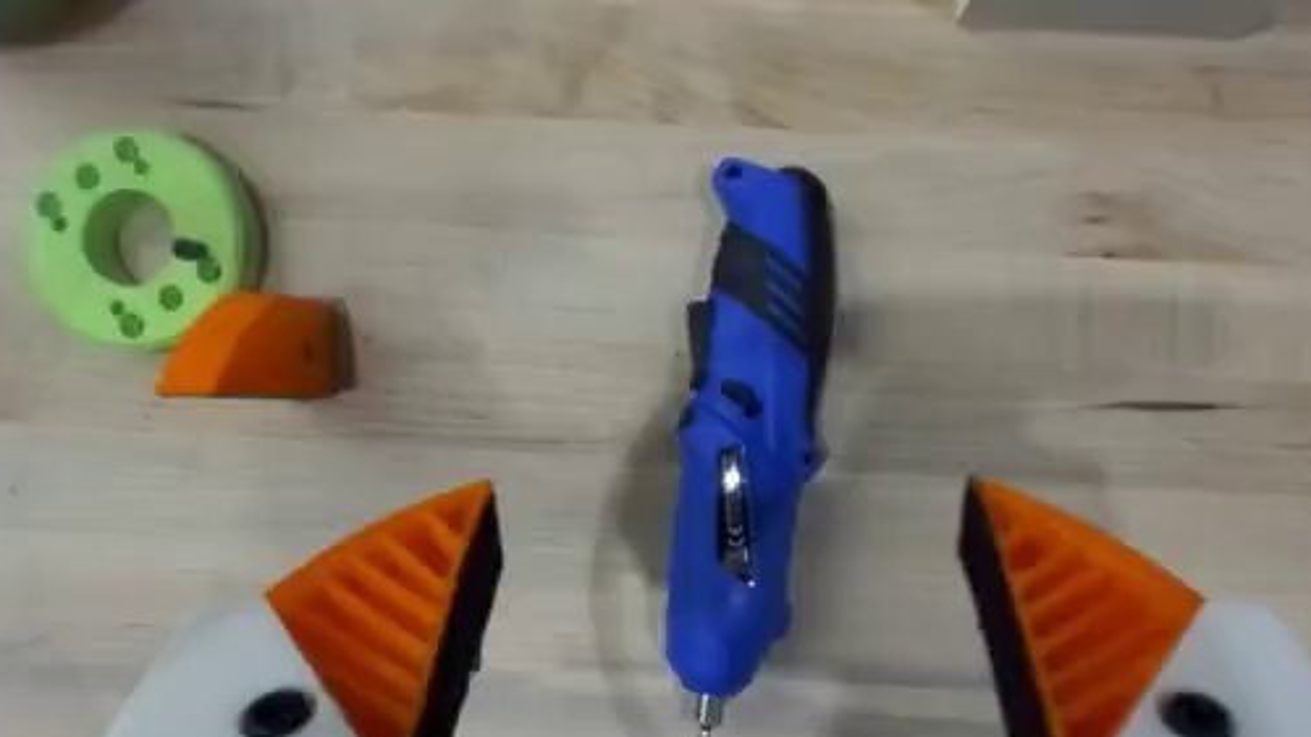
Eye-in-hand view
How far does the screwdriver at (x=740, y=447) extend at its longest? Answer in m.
I make the screwdriver at (x=740, y=447) about 0.20 meters.

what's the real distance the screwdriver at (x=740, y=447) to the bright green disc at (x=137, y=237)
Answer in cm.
roughly 27 centimeters

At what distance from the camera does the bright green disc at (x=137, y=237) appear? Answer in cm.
Close to 40 centimeters.

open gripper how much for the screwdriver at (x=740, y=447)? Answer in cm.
About 5 centimeters, judging by the image.

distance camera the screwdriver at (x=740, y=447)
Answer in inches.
Somewhere near 14 inches.

